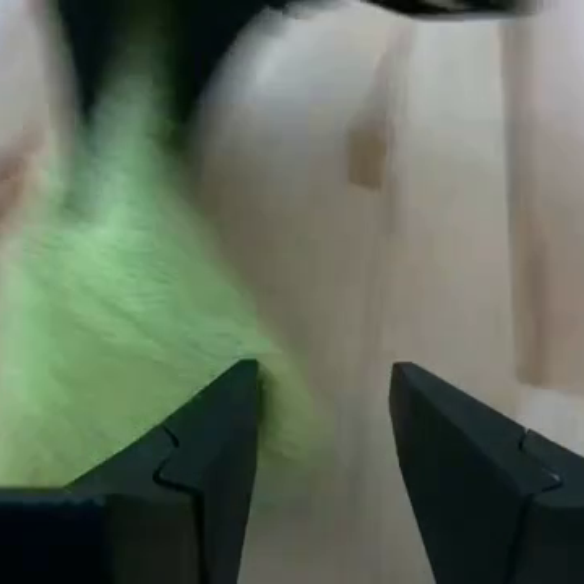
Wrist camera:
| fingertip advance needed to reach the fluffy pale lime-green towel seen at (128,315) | 1.2 in |
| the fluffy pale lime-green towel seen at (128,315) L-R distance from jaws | 2.0 in to the left |
